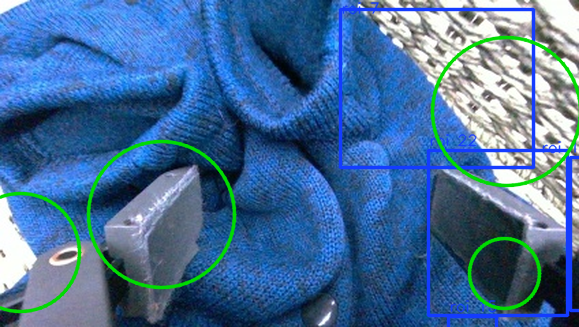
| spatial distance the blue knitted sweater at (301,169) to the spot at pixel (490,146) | 92 millimeters. |
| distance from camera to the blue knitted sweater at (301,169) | 103 millimeters. |
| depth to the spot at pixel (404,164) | 98 millimeters. |
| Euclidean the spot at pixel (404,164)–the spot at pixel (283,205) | 44 millimeters. |
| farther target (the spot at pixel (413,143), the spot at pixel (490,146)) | The spot at pixel (490,146). |
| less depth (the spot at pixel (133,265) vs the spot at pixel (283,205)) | The spot at pixel (133,265). |
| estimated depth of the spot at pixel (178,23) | 110 millimeters. |
